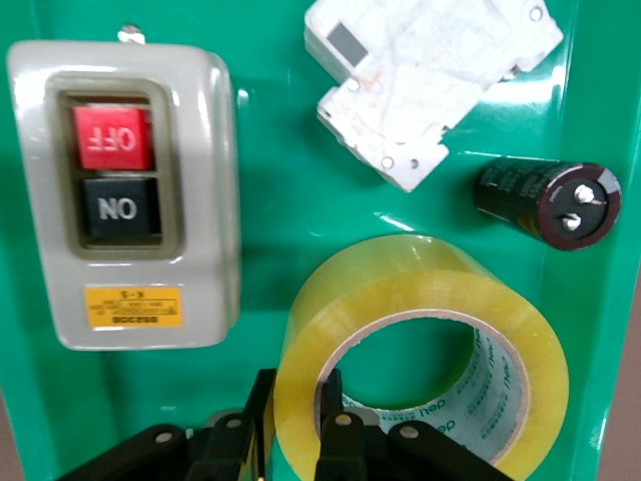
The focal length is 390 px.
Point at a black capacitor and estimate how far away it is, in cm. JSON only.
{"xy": [546, 205], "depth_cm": 12.8}
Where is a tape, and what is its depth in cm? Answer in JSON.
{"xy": [401, 272], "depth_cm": 12.8}
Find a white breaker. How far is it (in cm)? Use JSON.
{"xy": [431, 81], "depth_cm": 13.0}
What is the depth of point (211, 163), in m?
0.12
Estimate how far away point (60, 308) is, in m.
0.12
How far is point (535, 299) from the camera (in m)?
0.19
